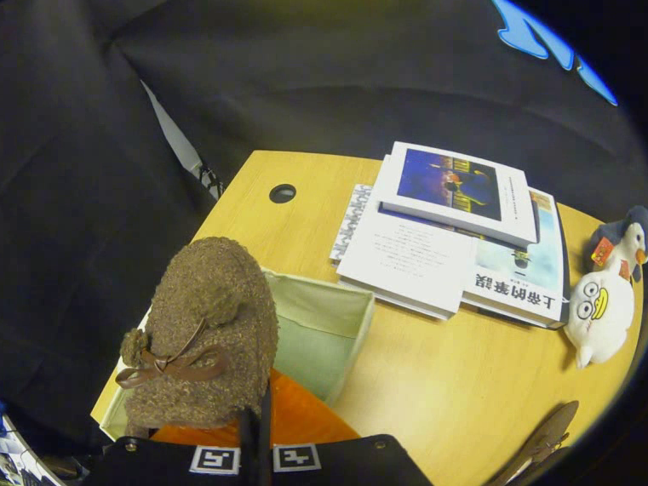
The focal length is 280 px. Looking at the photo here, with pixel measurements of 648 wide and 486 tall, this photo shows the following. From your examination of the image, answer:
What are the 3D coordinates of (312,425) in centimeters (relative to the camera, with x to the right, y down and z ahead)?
(0.1, 7.7, 8.4)

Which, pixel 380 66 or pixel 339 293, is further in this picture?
pixel 380 66

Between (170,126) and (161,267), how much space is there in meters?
0.60

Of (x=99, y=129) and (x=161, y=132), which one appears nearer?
(x=99, y=129)

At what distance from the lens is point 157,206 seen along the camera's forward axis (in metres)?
0.81

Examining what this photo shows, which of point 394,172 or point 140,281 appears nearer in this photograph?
point 394,172

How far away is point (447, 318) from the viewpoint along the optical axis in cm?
33.2

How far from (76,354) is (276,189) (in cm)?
85.0

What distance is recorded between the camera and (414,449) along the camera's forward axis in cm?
25.9

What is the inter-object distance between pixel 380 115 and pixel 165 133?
739 mm

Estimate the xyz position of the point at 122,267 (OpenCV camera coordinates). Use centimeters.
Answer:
(-63.9, 8.3, 72.3)

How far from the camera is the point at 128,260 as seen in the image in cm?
74.3

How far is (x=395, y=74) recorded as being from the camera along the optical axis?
17.66 inches

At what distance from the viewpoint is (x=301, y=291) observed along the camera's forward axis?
0.28 m

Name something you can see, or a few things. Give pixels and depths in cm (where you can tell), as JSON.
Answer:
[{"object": "wooden table", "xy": [452, 388], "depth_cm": 30.6}, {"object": "storage box", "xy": [329, 318]}, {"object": "brown fuzzy shoe", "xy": [206, 335], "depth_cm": 10.4}]

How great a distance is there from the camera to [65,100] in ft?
1.30

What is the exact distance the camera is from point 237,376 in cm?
9.6

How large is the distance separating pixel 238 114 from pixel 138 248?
585 mm
